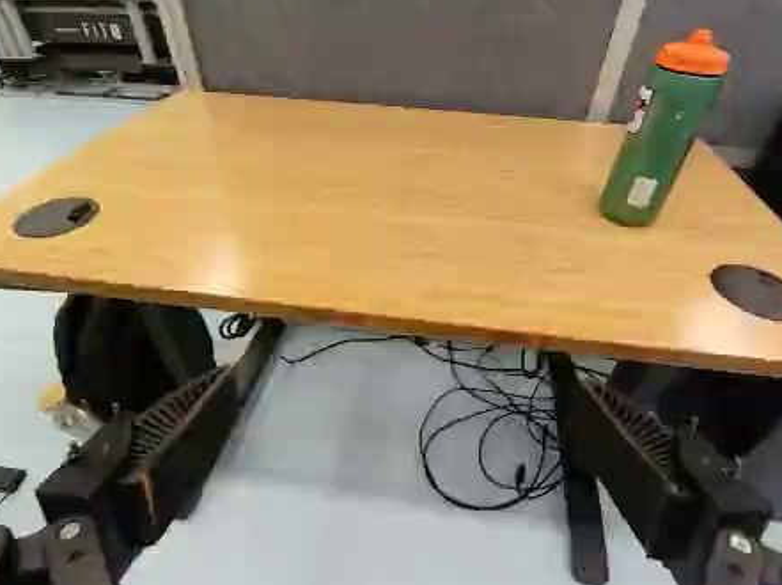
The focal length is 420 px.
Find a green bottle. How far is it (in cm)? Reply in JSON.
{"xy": [660, 137], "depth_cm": 46.0}
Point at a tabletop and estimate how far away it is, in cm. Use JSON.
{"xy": [350, 192], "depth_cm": 58.2}
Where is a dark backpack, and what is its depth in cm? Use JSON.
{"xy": [130, 353], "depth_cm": 81.3}
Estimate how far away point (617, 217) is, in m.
0.531
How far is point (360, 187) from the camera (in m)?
0.594
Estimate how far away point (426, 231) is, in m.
0.516
